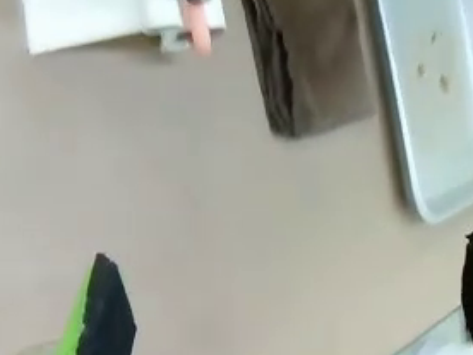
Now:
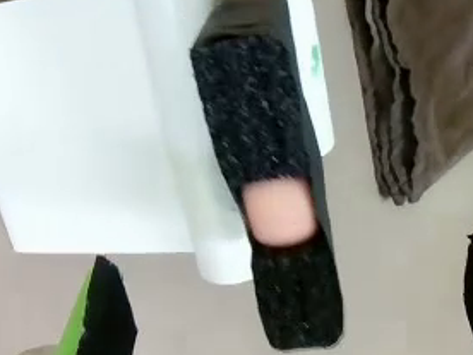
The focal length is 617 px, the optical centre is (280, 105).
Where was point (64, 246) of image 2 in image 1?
[63, 41]
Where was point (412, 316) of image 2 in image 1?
[308, 248]
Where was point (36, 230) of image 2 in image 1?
[48, 34]
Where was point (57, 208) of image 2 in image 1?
[64, 15]
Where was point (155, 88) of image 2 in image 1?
out of view
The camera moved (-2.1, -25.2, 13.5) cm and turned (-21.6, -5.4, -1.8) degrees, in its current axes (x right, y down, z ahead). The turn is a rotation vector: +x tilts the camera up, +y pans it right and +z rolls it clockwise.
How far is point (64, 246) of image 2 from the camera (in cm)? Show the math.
Match in image 1: (63, 41)
Lens distortion: too large to triangulate
Estimated depth ≈ 23.4 cm
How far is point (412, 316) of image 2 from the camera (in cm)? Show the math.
Match in image 1: (308, 248)
Lens distortion: too large to triangulate
Estimated depth ≈ 46.1 cm
